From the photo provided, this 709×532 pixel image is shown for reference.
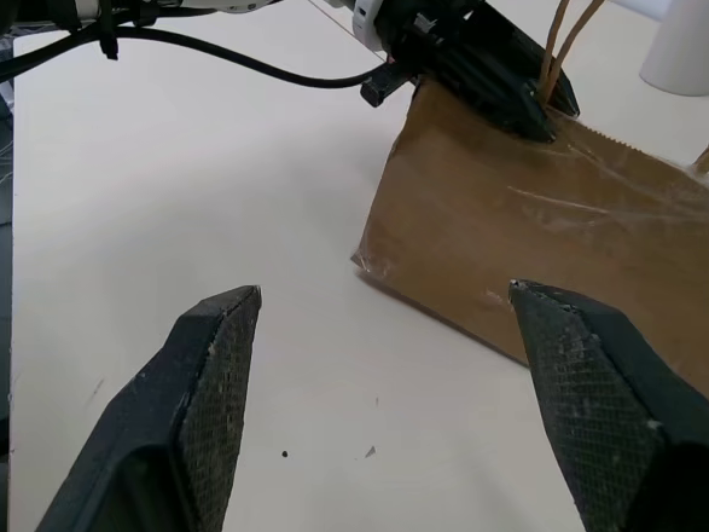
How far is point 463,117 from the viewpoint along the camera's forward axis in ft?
0.794

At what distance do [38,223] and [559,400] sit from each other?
381 mm

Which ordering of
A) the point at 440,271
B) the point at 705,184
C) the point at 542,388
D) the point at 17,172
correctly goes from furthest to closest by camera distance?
1. the point at 17,172
2. the point at 440,271
3. the point at 705,184
4. the point at 542,388

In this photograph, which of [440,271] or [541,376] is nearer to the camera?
[541,376]

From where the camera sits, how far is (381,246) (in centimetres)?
28.8

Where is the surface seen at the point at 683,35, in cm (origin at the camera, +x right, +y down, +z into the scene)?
(32.7, -23.0, 48.1)

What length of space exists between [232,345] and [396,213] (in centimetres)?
20.6

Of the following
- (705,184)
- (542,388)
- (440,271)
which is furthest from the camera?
(440,271)

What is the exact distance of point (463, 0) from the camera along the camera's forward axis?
0.212 meters

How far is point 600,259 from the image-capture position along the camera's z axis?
23.8 centimetres

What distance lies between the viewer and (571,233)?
0.242 meters

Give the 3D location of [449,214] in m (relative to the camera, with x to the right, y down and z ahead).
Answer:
(0.052, -0.028, 0.265)

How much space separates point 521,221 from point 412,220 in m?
0.058

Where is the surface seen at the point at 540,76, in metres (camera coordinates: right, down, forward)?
(0.089, -0.091, 0.231)

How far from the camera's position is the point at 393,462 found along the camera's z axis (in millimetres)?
230

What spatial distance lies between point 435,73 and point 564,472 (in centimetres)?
19.7

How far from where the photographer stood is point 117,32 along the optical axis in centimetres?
23.0

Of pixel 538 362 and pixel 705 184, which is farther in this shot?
pixel 705 184

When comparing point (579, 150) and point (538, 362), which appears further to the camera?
point (579, 150)

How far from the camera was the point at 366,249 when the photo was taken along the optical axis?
0.962ft

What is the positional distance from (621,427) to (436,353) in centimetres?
21.4

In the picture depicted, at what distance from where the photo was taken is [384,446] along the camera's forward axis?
237 millimetres
